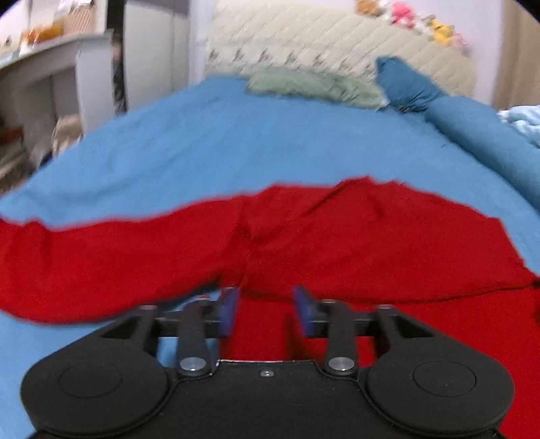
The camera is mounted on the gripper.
Prompt: How far apart are the green cloth located at [313, 85] and the dark blue pillow located at [409, 85] in real space, point to point (metres)?
Response: 0.623 metres

Prompt: Distance of the surface at [107, 202] from the lens (metres)?
Response: 0.261 metres

Prompt: From the camera's point of view, which is nearer: the quilted headboard located at [336, 36] or the blue bed sheet located at [208, 135]?
Response: the blue bed sheet

Prompt: Tell me the distance from the viewpoint to the dark blue pillow located at [409, 85]. Measure in metres.
Response: 1.043 metres

Prompt: Depth reading at the green cloth located at [313, 85] (metres)?
Response: 0.943 metres

Prompt: Not the pixel distance, the real one: how far is the quilted headboard located at [336, 36] from the surface at [354, 41] (metres)?
Response: 0.109 metres

Prompt: The red garment located at [304, 237] or the surface at [354, 41]: which one is farther away from the camera?
Response: the surface at [354, 41]

